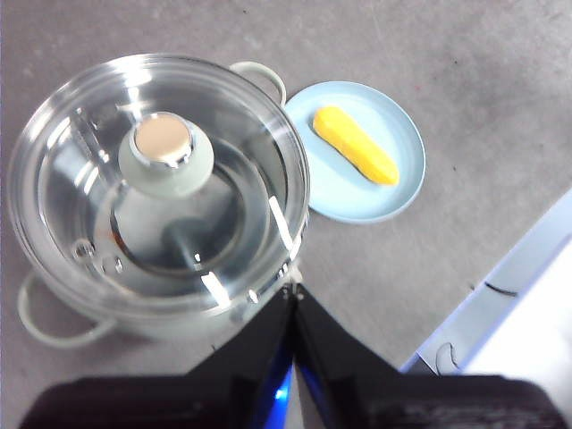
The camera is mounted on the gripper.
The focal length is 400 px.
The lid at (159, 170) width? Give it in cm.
About 24.2 centimetres.
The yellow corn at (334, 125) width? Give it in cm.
About 3.8 centimetres.
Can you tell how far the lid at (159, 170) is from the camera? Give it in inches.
11.7 inches from the camera.
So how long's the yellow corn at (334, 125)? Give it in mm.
Around 136 millimetres, longest side.
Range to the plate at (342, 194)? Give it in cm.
Depth: 51.6 centimetres.
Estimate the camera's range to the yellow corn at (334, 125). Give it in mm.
Estimated at 509 millimetres.
